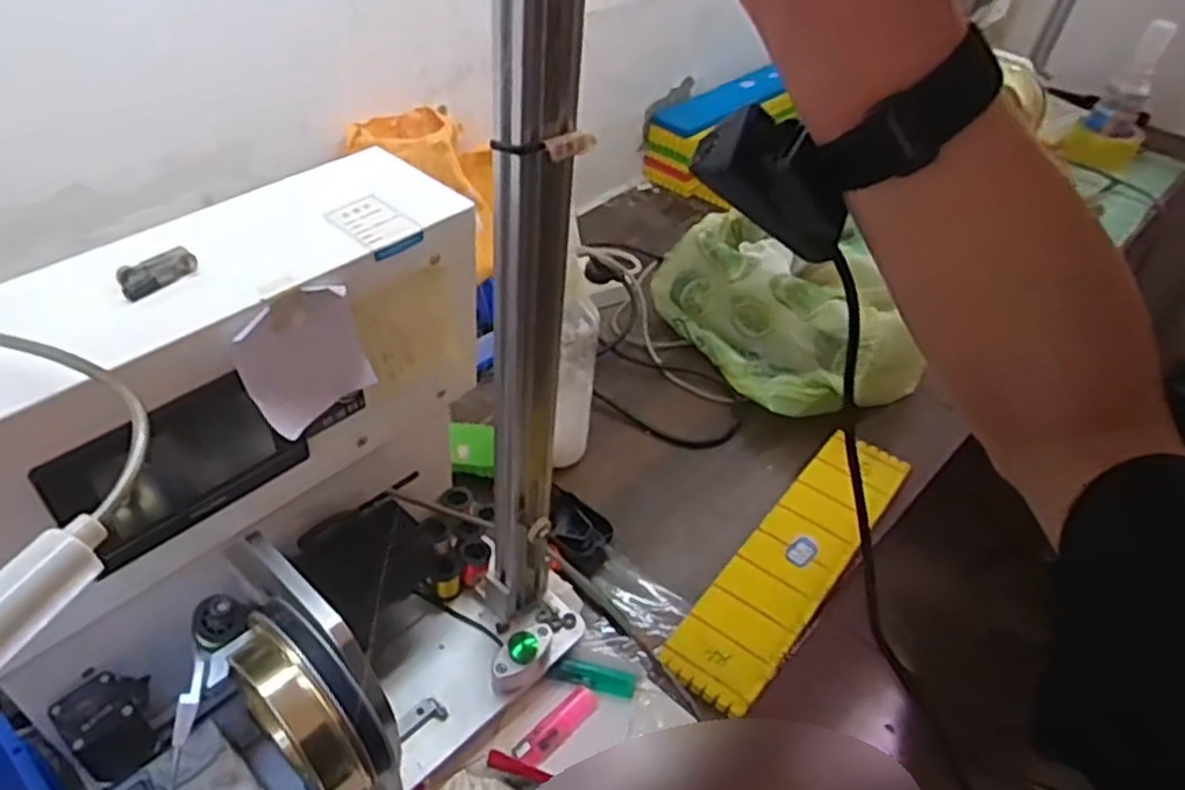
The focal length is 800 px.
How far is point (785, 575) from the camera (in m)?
0.69
